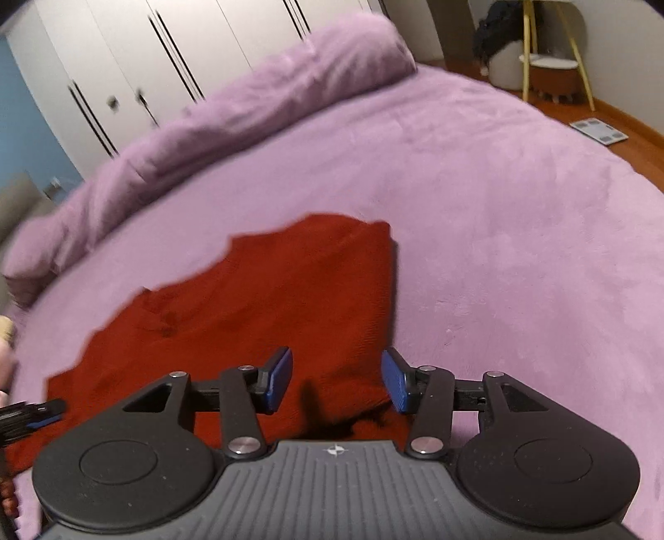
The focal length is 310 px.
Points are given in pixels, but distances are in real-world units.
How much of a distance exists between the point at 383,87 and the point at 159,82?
1766 millimetres

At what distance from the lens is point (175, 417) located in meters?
0.063

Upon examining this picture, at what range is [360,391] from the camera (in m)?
0.152

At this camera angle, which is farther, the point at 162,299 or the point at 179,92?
the point at 179,92

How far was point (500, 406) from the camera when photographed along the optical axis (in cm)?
6.7

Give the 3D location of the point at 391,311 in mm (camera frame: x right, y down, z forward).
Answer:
(39, 20, 215)

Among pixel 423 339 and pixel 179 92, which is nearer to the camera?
pixel 423 339

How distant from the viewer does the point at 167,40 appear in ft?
4.227

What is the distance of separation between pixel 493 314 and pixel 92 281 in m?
0.774

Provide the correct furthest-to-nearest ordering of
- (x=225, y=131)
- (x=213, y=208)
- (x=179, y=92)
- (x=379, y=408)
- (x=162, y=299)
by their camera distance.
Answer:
(x=179, y=92), (x=225, y=131), (x=213, y=208), (x=162, y=299), (x=379, y=408)

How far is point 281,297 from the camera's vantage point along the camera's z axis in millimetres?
253

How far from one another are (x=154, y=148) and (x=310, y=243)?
644mm

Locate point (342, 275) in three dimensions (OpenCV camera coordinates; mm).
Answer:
(5, -5, 239)

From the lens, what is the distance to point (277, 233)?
318 millimetres

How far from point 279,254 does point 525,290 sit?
0.708 feet

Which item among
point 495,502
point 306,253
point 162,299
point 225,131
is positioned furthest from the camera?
point 225,131

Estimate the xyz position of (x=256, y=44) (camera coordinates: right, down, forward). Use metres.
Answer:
(-0.493, -1.467, 1.451)

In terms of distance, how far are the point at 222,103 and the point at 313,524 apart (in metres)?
0.798

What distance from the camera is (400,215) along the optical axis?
0.278 meters

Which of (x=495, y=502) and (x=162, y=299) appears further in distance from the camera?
(x=162, y=299)

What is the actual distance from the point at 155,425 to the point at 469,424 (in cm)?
14.4

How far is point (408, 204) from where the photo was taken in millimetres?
284

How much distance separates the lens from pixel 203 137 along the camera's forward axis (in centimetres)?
62.0
